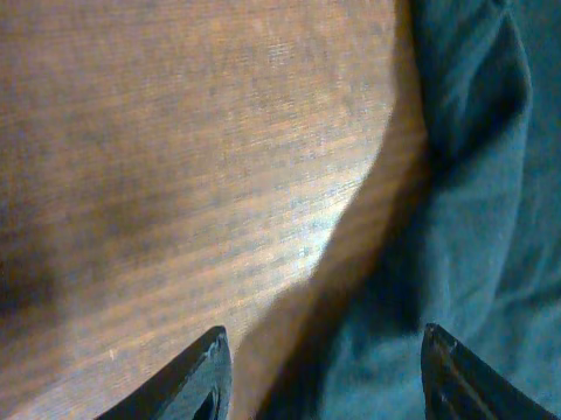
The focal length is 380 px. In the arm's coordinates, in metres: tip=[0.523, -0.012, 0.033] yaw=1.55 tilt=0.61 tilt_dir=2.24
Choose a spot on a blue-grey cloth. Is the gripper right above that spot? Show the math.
Blue-grey cloth: at (544, 257)
Spot straight below the gripper: (268, 299)
Gap right in the image ~ 0.159 m
Gap up in the image ~ -0.001 m
Image right, in the arm's axes = (cos(yaw), sin(yaw)) = (cos(1.55), sin(1.55)) = (0.021, 1.000)
Image up, in the arm's axes = (-sin(yaw), cos(yaw)) = (-1.000, 0.021)
Move = gap right * image right + gap up * image up = 0.159 * (0.021, 1.000) + (-0.001) * (-1.000, 0.021) = (0.004, 0.159) m
Goal = tip + move = (0.523, -0.012) + (0.004, 0.159) = (0.527, 0.147) m
Length of the move = sqrt(0.004**2 + 0.159**2) = 0.159 m
Lined up (within 0.02 m)? 0.159 >= 0.02, so no
